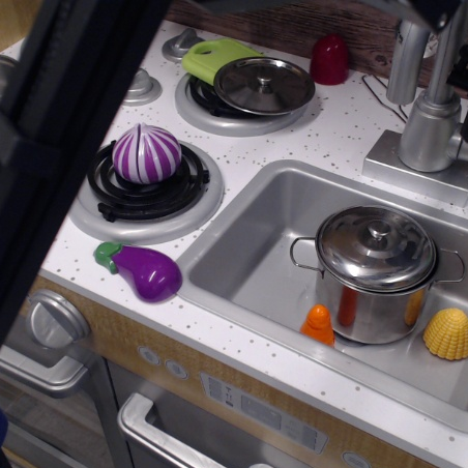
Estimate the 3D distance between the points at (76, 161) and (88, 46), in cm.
3.0
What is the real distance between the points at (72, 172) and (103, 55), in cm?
3.1
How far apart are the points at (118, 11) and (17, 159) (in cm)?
4.3
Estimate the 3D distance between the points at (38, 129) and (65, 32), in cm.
2.4
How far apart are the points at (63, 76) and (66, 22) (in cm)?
1.3
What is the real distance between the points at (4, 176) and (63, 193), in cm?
1.5
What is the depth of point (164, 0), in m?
0.153
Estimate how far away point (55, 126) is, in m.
0.152
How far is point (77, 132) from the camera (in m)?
0.157
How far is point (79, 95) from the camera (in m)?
0.152
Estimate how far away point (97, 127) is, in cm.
16.0
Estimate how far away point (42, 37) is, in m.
0.153
